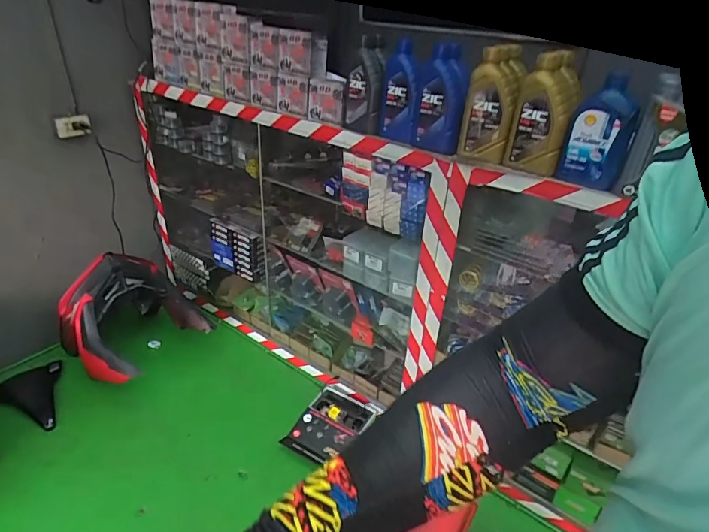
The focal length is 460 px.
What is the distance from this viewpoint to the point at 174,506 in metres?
1.460

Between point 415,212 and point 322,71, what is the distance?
528 mm

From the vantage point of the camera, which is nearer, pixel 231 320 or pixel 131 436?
pixel 131 436

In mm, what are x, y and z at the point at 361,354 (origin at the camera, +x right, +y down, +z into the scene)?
(26, 338, 1745)

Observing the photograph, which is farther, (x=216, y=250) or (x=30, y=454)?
(x=216, y=250)

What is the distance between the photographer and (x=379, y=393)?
1.706 meters

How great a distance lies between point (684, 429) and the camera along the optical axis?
227mm

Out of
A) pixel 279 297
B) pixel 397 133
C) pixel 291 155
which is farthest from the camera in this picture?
pixel 279 297

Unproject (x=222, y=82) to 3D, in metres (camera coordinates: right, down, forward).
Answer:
(-0.473, -0.661, 1.642)

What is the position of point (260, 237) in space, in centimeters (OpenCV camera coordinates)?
(-36.7, -11.0, 178.6)

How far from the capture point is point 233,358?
2.089 meters

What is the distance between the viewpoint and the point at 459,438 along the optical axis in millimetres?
345

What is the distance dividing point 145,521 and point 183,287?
1174 millimetres

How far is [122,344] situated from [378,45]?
1.490 m

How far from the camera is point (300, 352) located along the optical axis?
1819 mm

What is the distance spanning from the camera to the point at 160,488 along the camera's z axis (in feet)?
4.946

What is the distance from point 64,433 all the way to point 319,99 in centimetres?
147.5

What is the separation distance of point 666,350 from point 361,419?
1489 mm

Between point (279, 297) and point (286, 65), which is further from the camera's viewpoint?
point (279, 297)

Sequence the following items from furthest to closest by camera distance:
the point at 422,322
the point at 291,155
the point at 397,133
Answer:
1. the point at 291,155
2. the point at 422,322
3. the point at 397,133

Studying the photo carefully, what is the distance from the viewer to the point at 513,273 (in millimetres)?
1287

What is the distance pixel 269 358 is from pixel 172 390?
440 millimetres

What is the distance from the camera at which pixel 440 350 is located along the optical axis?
1.453m
